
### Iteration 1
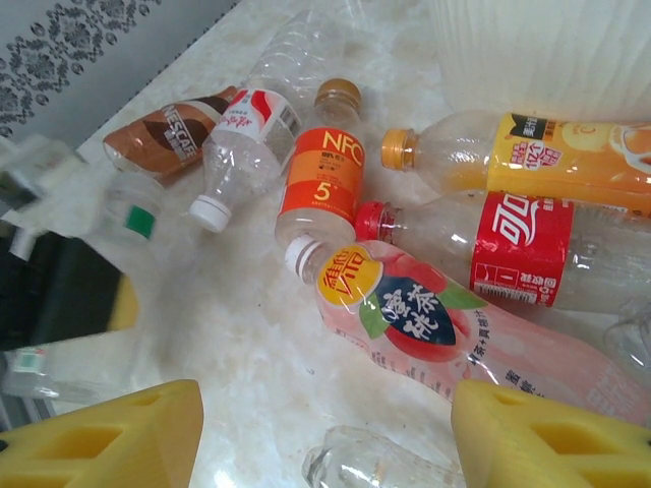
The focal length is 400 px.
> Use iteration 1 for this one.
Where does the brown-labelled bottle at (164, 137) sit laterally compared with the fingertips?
Left 5.9 inches
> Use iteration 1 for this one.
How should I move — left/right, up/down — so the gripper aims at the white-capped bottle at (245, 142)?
Left 2.5 inches and up 0.3 inches

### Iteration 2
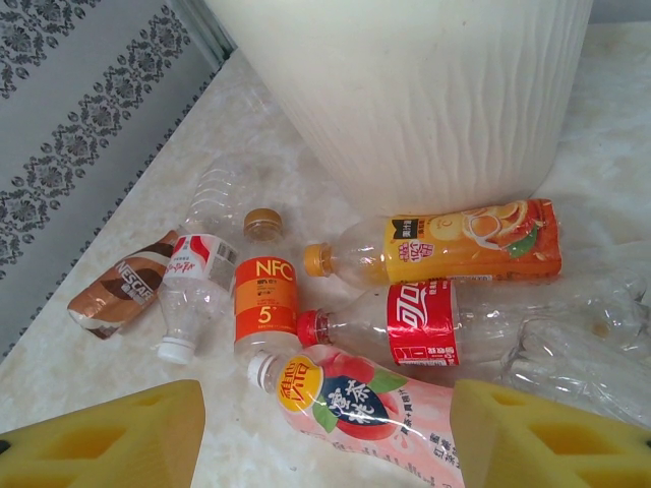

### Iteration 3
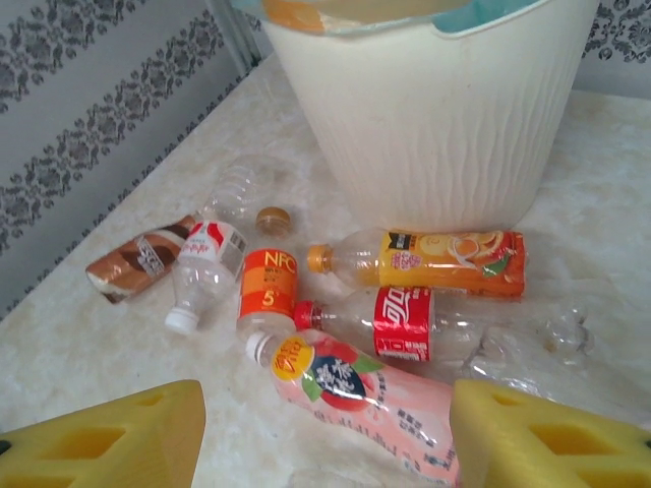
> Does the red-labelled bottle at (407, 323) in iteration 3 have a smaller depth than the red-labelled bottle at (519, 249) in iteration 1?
No
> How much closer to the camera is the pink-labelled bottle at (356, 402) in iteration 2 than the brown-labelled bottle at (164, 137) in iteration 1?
4.4 inches
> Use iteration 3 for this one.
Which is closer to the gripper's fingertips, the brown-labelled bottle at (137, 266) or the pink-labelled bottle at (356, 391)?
The pink-labelled bottle
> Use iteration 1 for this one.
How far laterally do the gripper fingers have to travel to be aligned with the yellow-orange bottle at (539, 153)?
Right 5.0 inches
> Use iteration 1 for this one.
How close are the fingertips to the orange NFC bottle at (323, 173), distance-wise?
8.1 inches
